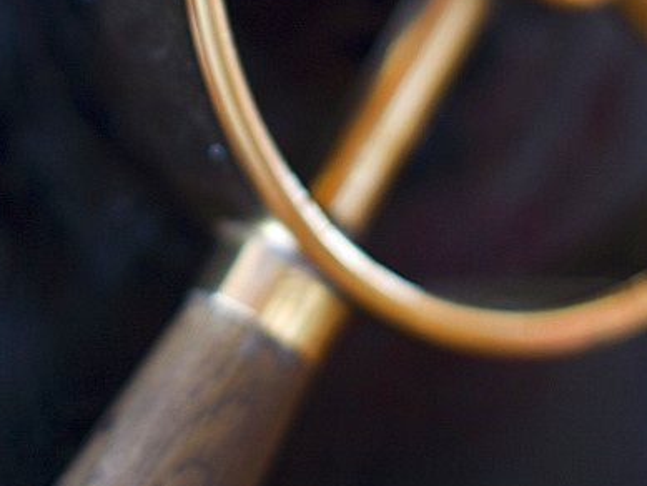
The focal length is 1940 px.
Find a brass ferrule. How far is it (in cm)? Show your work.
Location: (278, 290)
Edges: (232, 250), (331, 338)
Apparent size = √((331 − 232)² + (338 − 250)²) = 132 px
True size ≈ 3.1 cm
Depth = focal length × true size ÷ apparent size = 1940 × 3.1 ÷ 132 = 45.6 cm
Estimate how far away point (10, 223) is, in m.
0.511
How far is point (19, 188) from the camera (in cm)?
51.3
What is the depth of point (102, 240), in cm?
52.3
